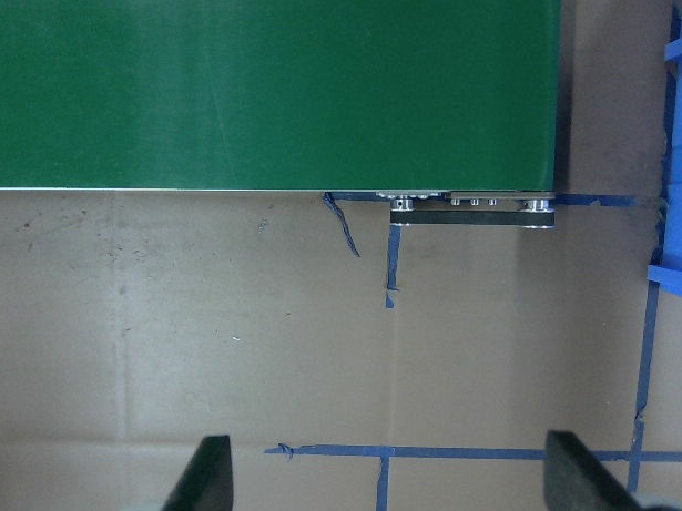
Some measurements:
So which is further, the spot at pixel x=182, y=418 or the spot at pixel x=165, y=32? Format: JSON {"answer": "spot at pixel x=182, y=418"}
I want the one farther from the camera, the spot at pixel x=552, y=421 or the spot at pixel x=256, y=157. Format: JSON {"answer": "spot at pixel x=552, y=421"}
Please give distance of the spot at pixel x=165, y=32 from the spot at pixel x=104, y=251. Answer in m. Format: JSON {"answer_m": 0.200}
